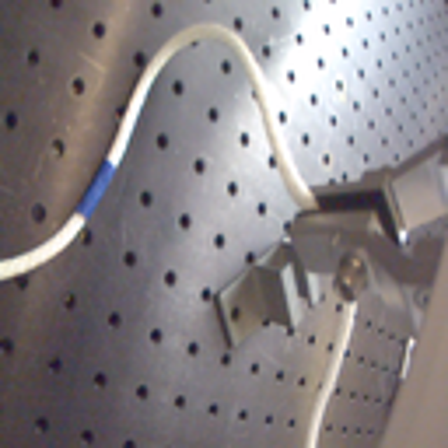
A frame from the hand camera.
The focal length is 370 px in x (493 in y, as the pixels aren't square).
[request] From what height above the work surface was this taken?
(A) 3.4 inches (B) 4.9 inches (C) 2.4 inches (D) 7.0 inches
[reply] (D)
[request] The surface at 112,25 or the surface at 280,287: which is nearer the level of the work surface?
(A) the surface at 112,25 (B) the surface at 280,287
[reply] (A)
